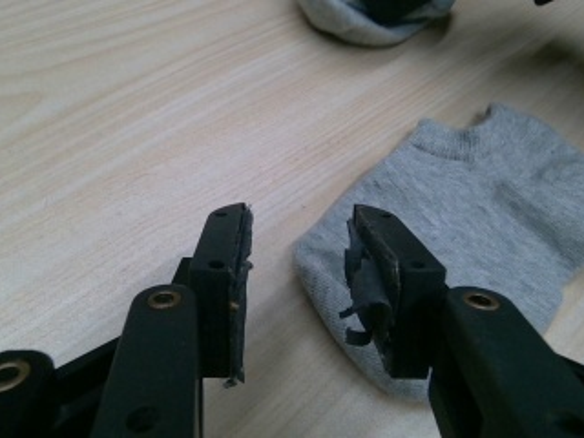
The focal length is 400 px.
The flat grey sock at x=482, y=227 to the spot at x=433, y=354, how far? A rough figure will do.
10 cm.
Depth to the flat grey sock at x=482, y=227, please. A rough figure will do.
16 cm.
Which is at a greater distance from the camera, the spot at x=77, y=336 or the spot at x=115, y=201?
The spot at x=115, y=201.
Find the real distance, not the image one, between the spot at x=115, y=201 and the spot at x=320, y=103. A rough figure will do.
10 cm.
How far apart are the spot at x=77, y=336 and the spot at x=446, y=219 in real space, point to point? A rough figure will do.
13 cm.
